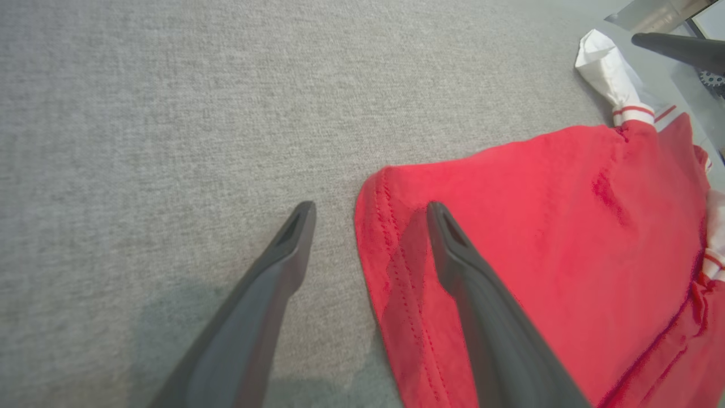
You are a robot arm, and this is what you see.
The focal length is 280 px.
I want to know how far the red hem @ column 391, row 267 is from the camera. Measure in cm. 11.6
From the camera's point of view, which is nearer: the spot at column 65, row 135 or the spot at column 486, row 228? spot at column 65, row 135
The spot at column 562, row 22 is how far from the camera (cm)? 29.1
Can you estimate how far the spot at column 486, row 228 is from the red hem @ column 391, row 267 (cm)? 5.7
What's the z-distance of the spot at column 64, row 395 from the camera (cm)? 7.0
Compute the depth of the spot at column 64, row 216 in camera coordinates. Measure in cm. 8.3
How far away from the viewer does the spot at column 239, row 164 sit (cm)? 10.8
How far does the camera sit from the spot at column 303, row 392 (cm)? 9.1
